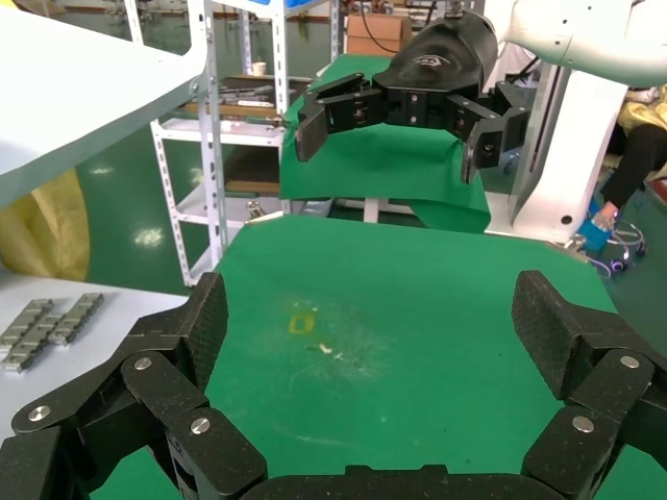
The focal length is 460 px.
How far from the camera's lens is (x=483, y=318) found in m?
0.649

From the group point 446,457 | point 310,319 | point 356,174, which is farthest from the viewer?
point 356,174

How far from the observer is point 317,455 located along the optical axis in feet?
1.483

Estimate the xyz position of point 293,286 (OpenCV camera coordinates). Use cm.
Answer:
(-6.1, 5.6, 68.9)

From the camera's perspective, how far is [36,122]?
420 mm

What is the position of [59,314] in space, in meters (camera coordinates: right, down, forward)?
(-0.467, 0.110, 0.770)

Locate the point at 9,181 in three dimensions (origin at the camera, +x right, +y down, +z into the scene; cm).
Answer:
(-23.0, -4.9, 32.2)

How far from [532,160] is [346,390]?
1.915m

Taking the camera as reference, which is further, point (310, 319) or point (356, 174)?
point (356, 174)

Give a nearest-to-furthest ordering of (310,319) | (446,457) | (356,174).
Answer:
(446,457) → (310,319) → (356,174)

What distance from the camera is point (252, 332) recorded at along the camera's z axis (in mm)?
599

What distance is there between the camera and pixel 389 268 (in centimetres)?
74.7

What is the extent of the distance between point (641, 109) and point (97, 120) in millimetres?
2520

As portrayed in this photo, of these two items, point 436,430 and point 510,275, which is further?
point 510,275

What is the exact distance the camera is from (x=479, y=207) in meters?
1.517

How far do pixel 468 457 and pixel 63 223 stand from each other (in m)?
0.806

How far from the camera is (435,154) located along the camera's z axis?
1.488 metres

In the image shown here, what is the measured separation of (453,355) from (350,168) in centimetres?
103.4

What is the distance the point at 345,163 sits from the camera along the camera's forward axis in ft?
4.976

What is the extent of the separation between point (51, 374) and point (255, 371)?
0.336m

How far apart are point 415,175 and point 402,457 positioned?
46.68 inches

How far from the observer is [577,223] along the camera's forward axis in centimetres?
207.8

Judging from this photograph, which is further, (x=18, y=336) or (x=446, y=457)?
(x=18, y=336)
